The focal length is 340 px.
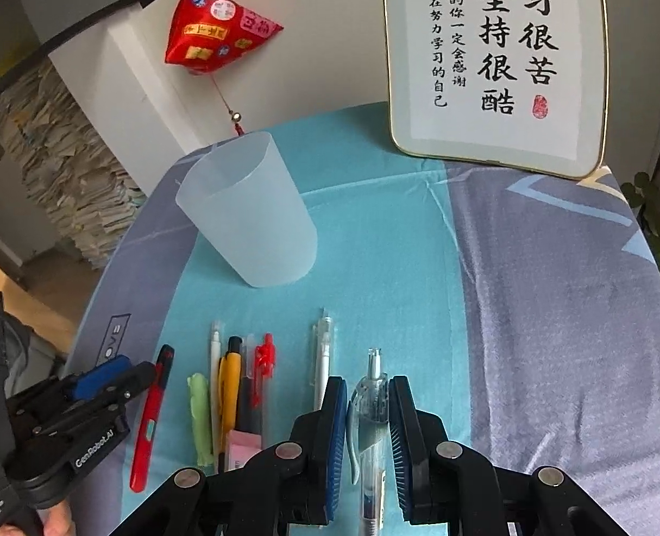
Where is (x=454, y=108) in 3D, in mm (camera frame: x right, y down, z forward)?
(103, -142, 254)

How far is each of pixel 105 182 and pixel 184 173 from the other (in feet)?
2.57

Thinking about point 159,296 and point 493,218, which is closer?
point 493,218

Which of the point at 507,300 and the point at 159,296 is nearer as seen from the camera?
the point at 507,300

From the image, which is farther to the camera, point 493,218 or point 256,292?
point 256,292

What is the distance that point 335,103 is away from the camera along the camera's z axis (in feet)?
2.02

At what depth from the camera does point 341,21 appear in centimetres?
47.4

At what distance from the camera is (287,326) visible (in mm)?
229

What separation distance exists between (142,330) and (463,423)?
28.6 cm

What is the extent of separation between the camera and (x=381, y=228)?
25.5 centimetres

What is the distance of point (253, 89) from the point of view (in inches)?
24.16

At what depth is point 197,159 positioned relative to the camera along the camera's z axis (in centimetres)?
47.9

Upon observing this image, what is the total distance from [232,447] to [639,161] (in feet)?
2.95

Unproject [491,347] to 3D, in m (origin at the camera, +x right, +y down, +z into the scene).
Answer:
(0.091, 0.044, 0.171)

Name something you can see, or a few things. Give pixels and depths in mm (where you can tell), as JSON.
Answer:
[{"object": "blue cloth", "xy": [559, 336], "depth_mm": 158}, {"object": "clear pen", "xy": [369, 464]}, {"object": "frosted cup", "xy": [247, 217], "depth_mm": 201}]

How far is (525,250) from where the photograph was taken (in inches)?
7.88

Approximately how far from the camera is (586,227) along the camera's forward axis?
19.2cm

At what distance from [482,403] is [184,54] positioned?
57.7 cm
